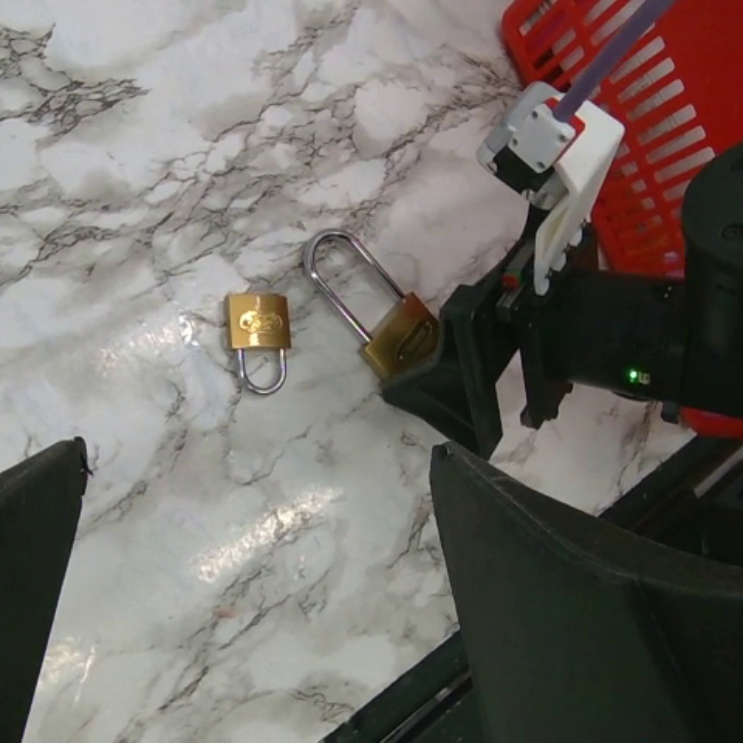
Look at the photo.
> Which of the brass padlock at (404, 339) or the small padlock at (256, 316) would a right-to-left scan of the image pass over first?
the brass padlock
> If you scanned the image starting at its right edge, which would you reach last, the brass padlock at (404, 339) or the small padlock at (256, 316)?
the small padlock
